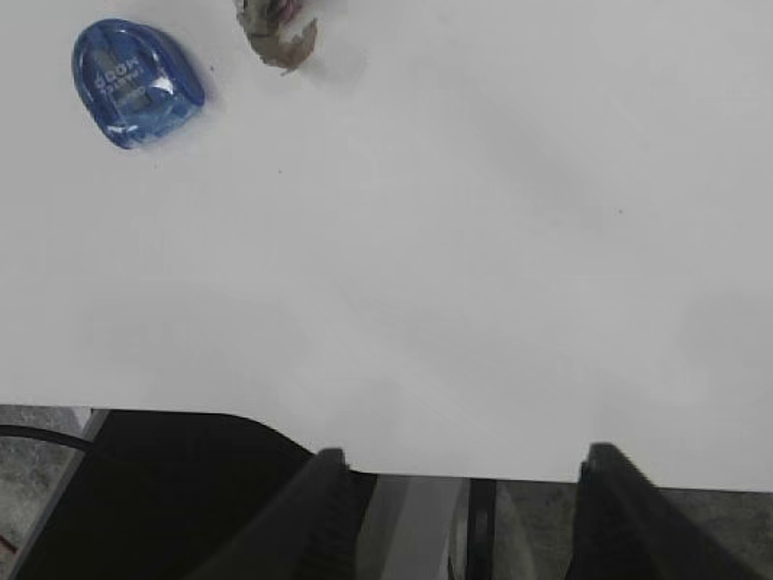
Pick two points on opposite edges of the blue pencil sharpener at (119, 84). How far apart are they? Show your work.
True size ≈ 3.7 cm
Edges: (85, 106), (178, 49)
Size in pixels = √((178 - 85)² + (106 - 49)²) = 109 px
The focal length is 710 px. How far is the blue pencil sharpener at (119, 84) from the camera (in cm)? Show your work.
Depth = focal length × true size / size in pixels = 710 × 3.7 / 109 = 24.1 cm
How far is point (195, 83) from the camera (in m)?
0.25
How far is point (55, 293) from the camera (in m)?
0.29
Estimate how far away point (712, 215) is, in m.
0.27
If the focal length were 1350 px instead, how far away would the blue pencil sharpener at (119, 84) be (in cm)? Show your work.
Depth = focal length × true size / size in pixels = 1350 × 3.7 / 109 = 45.8 cm
